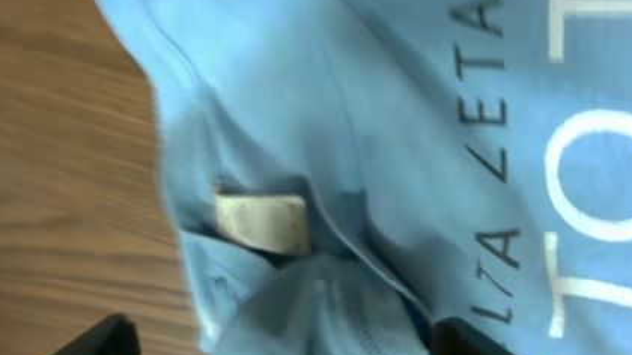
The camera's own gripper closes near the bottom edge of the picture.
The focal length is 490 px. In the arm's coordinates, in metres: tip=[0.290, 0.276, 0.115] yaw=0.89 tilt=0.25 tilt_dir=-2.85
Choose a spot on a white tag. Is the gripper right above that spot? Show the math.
White tag: pixel (262, 220)
Spot straight below the gripper: (337, 188)
Gap right in the image ≈ -0.028 m
Gap up in the image ≈ -0.016 m
Image right, in the arm's axes = (cos(yaw), sin(yaw)) = (cos(0.89), sin(0.89)) = (0.629, 0.777)
Image up, in the arm's axes = (-sin(yaw), cos(yaw)) = (-0.777, 0.629)
Move = gap right × image right + gap up × image up = -0.028 × (0.629, 0.777) + (-0.016) × (-0.777, 0.629) = (-0.005, -0.032) m
Goal = tip + move = (0.290, 0.276) + (-0.005, -0.032) = (0.285, 0.244) m
Length of the move = √((-0.005)² + (-0.032)²) = 0.032 m
Lined up (within 0.02 m)? 0.032 ≥ 0.02, so no
